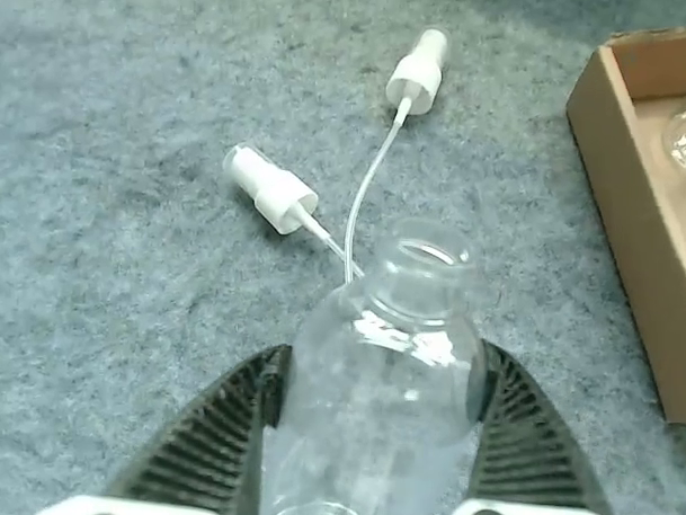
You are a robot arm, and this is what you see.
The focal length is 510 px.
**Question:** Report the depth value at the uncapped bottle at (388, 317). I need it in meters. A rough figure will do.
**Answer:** 0.12m

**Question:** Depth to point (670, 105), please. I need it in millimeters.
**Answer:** 245mm

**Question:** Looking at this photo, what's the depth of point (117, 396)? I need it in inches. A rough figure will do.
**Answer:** 8in

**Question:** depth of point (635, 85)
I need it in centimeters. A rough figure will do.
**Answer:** 24cm

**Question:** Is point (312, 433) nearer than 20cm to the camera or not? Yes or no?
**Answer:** Yes

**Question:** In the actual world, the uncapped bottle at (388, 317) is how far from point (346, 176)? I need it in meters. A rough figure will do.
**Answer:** 0.13m

